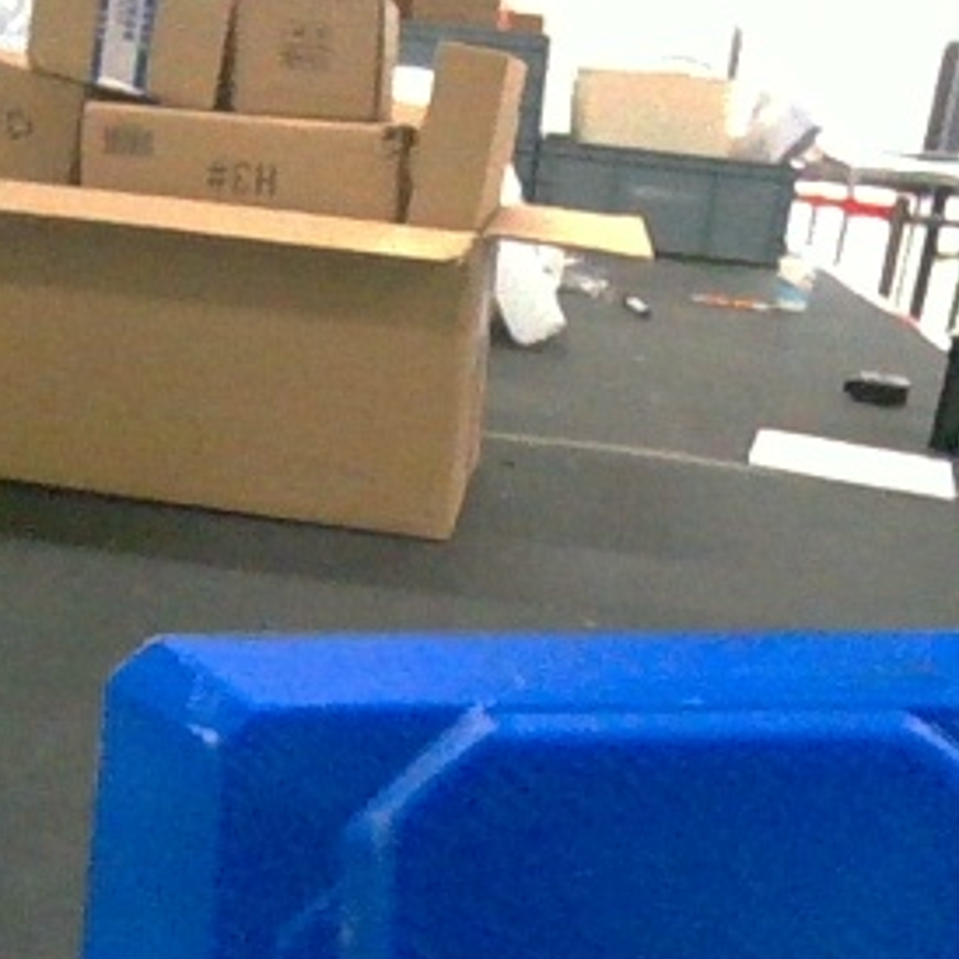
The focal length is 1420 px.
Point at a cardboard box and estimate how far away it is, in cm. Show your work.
Location: (120, 26)
Opposite edges: (32, 5), (224, 48)
Apparent size = √((224 − 32)² + (48 − 5)²) = 197 px
Physical size ≈ 15.2 cm
Depth = focal length × physical size / apparent size = 1420 × 15.2 / 197 = 109.6 cm
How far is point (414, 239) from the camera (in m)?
1.011
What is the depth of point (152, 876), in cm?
6.5
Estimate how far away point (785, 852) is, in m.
0.064
